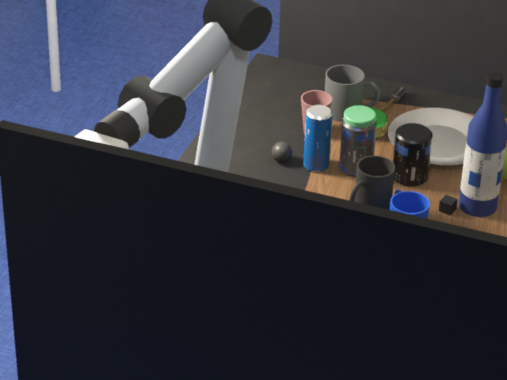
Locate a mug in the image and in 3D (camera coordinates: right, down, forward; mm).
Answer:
(347,89), at (198, -213, 3239)

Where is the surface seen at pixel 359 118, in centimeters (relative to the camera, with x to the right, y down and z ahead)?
(21.0, -14.2, 305.3)

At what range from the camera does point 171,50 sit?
4.718m

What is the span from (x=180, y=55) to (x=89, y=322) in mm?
482

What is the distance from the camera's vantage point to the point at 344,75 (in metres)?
3.312

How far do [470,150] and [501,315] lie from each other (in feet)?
2.612

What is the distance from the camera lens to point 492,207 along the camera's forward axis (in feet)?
9.894

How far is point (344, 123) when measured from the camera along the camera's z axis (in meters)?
3.068

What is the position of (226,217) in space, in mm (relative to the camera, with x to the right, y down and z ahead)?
(-41, 41, 2277)

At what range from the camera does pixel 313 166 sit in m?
3.120

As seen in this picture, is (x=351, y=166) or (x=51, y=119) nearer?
(x=351, y=166)

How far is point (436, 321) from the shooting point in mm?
2245

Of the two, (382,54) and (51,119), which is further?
(51,119)

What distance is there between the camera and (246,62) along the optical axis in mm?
2640

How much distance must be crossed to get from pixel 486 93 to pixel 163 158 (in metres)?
0.847

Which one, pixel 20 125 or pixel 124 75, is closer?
pixel 20 125

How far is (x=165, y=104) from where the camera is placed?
8.542 ft

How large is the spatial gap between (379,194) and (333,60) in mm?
792
